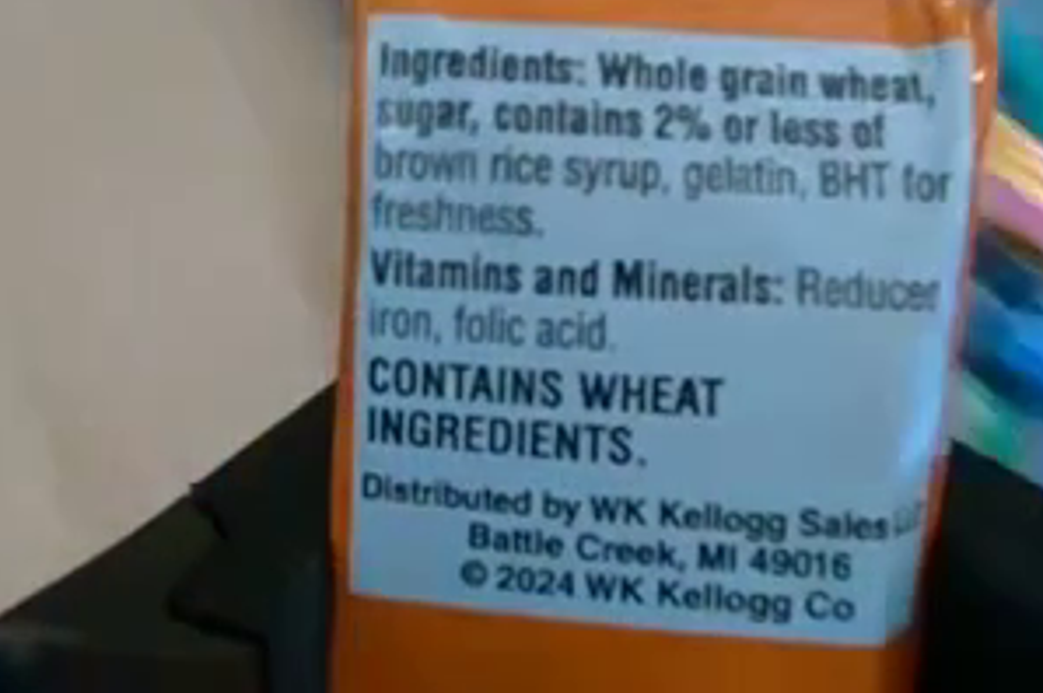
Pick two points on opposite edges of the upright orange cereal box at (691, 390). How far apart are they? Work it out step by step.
Real size: about 3.6 cm
Endpoints: (341, 382), (946, 397)
Apparent size = sqrt((946 - 341)^2 + (397 - 382)^2) = 605 px
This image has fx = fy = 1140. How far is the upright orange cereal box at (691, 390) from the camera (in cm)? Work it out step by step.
Depth = focal length * real size / apparent size = 1140 * 3.6 / 605 = 6.8 cm
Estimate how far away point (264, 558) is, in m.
0.067
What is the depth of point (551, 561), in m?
0.068
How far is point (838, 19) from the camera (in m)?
0.066
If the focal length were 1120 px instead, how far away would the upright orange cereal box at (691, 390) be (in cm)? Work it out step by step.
Depth = focal length * real size / apparent size = 1120 * 3.6 / 605 = 6.7 cm
